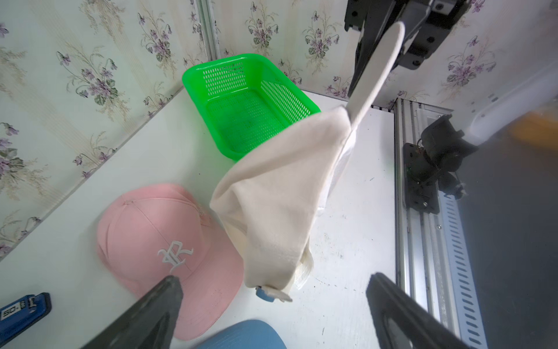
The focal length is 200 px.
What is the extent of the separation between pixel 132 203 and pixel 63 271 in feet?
0.65

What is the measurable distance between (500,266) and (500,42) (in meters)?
0.54

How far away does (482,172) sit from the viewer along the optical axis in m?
0.53

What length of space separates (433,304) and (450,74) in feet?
2.04

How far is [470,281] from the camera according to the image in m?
0.38

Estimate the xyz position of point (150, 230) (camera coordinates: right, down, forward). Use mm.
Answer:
(-189, 83, 297)

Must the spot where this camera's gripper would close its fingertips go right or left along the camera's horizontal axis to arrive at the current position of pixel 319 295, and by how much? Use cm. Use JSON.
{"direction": "right", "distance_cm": 8.0}

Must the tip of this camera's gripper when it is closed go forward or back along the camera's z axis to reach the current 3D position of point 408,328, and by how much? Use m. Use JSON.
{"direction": "back", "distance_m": 0.026}

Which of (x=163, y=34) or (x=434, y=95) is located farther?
(x=434, y=95)

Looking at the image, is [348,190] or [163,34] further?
[163,34]

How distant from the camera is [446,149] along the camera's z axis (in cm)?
39.6

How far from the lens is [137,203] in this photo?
31.9 centimetres

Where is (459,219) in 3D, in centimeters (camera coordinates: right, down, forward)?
(42.4, 10.2, 45.0)

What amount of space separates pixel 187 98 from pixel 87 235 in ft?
1.45

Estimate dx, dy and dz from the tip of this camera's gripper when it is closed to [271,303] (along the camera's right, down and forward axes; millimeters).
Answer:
(-7, 165, 248)

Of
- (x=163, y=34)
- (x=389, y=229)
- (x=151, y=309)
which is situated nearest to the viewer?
(x=151, y=309)

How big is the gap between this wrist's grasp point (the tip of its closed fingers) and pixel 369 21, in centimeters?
21.9

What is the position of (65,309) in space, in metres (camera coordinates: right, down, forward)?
(-0.349, 0.214, 0.326)

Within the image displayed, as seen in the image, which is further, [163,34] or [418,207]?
[163,34]

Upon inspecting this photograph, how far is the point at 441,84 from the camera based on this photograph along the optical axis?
0.63m

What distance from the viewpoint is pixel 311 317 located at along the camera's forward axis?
335mm

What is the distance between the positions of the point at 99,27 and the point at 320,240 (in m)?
0.66

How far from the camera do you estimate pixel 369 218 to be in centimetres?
44.3

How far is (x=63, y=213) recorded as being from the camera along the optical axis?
417 mm

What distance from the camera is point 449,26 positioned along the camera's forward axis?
184 millimetres

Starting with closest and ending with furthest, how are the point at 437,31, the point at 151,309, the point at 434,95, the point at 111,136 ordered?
the point at 151,309 → the point at 437,31 → the point at 111,136 → the point at 434,95

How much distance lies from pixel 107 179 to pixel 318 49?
0.72 meters
